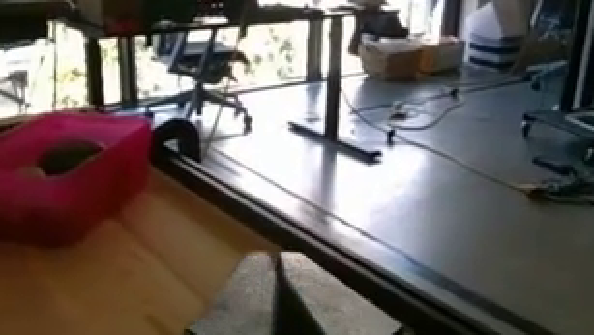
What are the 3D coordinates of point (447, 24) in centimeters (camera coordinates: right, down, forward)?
(134.0, -129.3, 588.7)

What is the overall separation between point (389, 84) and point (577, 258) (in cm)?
288.2

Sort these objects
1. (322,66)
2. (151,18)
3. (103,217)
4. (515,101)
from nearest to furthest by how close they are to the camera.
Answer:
(103,217) → (151,18) → (515,101) → (322,66)

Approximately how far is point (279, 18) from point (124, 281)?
2440 mm

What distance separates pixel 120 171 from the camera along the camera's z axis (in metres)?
0.575

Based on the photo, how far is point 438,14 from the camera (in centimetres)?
580.5

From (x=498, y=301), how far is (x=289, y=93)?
8.679 feet

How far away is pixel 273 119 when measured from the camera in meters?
4.037

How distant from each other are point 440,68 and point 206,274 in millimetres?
5340

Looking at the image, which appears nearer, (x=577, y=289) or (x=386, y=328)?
(x=386, y=328)

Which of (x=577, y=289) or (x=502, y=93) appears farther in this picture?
(x=502, y=93)

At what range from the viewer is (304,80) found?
15.948 feet

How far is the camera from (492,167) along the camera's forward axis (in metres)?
3.352

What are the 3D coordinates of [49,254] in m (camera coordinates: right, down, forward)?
(-0.202, 0.071, 0.494)

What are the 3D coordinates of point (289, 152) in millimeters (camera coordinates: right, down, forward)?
(-53, -86, 3548)

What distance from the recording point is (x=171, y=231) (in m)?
0.543

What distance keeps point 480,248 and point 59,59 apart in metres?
2.378

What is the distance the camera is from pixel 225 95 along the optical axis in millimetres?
4032

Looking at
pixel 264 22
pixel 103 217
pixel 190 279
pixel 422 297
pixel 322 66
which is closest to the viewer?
pixel 422 297

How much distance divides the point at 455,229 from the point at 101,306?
2.362 meters

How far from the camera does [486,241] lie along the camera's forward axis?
2.564 m

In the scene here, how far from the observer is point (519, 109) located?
4.489 meters

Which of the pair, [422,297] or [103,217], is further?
[103,217]
